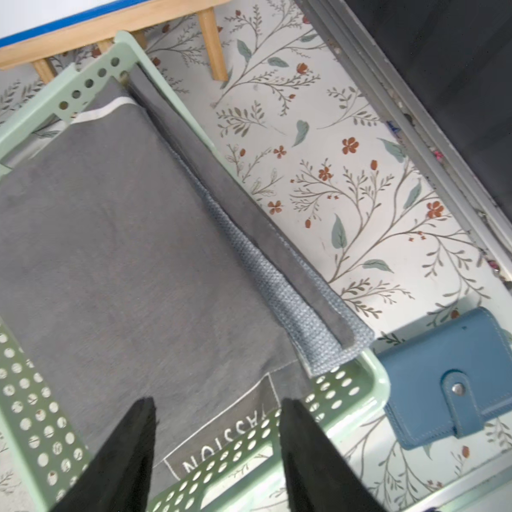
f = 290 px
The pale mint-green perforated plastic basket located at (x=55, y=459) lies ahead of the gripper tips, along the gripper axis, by 77 millimeters.
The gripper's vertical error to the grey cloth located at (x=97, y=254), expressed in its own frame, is 20 millimeters down.
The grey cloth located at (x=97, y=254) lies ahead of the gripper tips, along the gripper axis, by 148 millimeters.
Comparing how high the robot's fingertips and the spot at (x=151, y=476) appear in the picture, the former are higher.
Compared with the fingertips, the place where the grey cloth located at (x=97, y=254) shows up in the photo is higher.
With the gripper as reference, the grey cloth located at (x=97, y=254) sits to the left.
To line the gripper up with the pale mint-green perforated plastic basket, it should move 139 millimeters left and 163 millimeters down.
